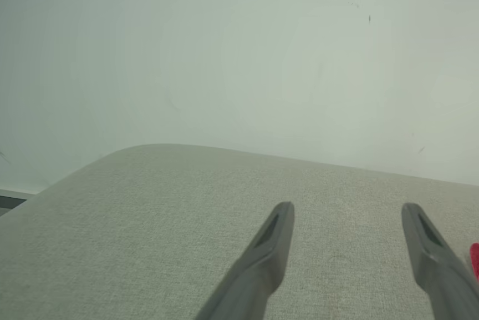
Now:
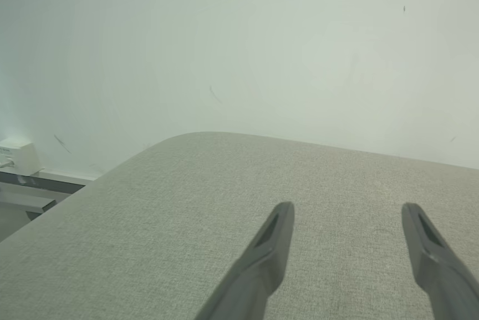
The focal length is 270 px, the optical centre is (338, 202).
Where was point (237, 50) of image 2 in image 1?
[193, 56]
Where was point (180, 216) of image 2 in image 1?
[109, 247]
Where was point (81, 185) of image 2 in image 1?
[22, 200]
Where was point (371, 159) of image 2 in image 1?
[335, 174]
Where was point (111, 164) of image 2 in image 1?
[56, 176]
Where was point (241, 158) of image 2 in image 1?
[191, 175]
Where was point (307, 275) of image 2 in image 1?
hidden
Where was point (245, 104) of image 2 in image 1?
[204, 112]
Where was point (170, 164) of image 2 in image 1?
[108, 183]
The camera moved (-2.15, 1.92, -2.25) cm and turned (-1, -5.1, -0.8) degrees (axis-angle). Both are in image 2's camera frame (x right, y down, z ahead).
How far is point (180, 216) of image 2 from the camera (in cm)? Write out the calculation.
Match in image 1: (109, 247)
Lens distortion: too large to triangulate
Estimated depth ≈ 27.6 cm
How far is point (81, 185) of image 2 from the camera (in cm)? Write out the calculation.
Match in image 1: (22, 200)
Lens distortion: too large to triangulate
Estimated depth ≈ 75.5 cm
